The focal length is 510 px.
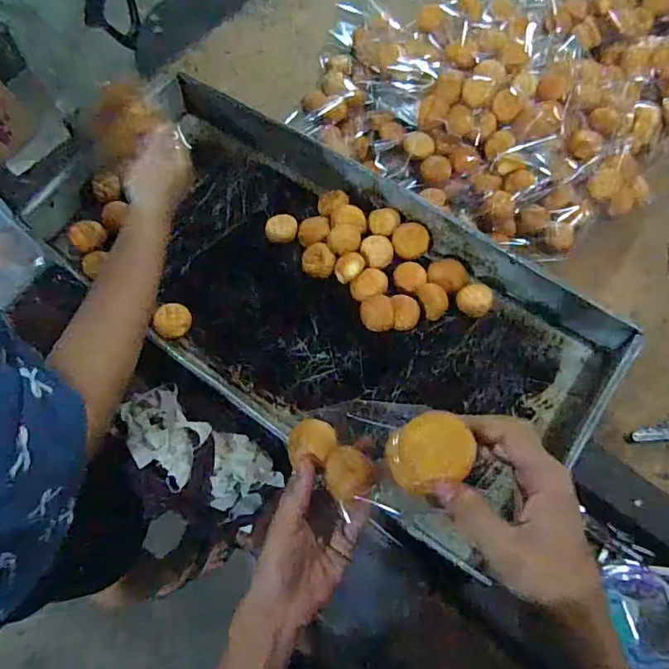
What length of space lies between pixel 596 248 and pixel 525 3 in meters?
0.508

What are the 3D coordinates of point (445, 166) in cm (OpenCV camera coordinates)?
(18.2, -27.3, 83.7)

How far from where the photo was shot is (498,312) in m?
0.728

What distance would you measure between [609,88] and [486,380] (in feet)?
1.816

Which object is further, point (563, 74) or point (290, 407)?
point (563, 74)

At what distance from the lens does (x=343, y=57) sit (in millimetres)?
969

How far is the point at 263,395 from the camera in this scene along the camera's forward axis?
70.2 cm

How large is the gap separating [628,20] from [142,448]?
1.107 metres

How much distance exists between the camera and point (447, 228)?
733mm

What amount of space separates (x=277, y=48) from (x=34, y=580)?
101.0 centimetres

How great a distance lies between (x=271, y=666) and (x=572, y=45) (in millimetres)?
961

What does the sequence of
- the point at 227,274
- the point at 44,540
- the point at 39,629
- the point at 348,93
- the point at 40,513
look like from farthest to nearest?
1. the point at 39,629
2. the point at 348,93
3. the point at 227,274
4. the point at 44,540
5. the point at 40,513

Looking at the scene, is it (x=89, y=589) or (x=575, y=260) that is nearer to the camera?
(x=575, y=260)

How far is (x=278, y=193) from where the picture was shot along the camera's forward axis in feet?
2.720

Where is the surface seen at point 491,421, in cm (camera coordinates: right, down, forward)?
(10.7, 5.9, 35.1)

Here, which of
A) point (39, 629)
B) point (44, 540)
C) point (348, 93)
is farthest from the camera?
point (39, 629)

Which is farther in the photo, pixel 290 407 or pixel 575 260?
pixel 575 260

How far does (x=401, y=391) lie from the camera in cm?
68.9

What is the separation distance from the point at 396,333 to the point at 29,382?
0.445 m

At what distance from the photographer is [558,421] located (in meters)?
0.663

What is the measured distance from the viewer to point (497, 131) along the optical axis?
80.6 centimetres

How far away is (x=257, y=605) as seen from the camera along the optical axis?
0.435m

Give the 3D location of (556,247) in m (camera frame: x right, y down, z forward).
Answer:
(0.346, -0.135, 0.799)
